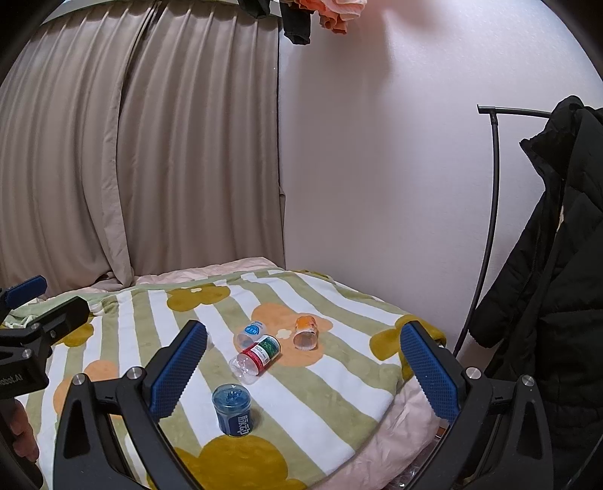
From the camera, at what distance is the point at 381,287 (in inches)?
36.62

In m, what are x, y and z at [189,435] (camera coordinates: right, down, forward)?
(-0.199, 0.315, 0.277)

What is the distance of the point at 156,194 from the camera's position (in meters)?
0.93

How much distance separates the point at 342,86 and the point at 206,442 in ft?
3.98

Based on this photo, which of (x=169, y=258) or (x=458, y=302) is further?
(x=169, y=258)

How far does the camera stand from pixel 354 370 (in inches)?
18.40

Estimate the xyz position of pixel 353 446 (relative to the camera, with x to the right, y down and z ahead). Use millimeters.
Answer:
(88, 334, 295)

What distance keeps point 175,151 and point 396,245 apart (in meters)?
1.09

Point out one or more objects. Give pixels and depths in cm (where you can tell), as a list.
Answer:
- blue cup (233, 408): 30.0 cm
- black jacket (557, 283)
- thin metal rack (493, 210): 38.8 cm
- striped flower blanket (339, 384): 43.1 cm

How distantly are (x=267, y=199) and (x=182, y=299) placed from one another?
2.345 feet

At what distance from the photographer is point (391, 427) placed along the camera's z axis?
0.36 metres

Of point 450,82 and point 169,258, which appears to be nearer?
point 450,82

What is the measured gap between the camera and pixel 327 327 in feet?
2.09

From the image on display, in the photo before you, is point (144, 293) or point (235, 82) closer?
point (144, 293)

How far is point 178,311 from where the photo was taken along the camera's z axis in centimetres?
68.9

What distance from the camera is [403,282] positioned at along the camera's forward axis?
0.85m

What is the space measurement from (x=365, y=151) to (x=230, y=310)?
2.526ft

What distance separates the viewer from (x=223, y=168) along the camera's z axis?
1058 mm
